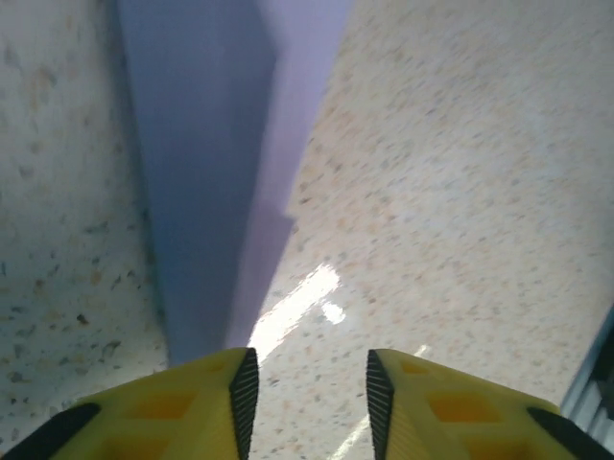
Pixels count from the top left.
the paper plane seen at column 206, row 173 observed depth	125 millimeters
lens-to-point column 460, row 155 distance	196 millimeters
which nearer point column 136, row 418 vs point column 58, row 235	point column 136, row 418
point column 494, row 307 z-depth	213 millimeters
camera-to-point column 39, row 353 distance	101 millimeters
camera range to point column 574, row 150	264 millimeters
real distance point column 136, row 418 to the paper plane seen at column 206, row 173	81 millimeters
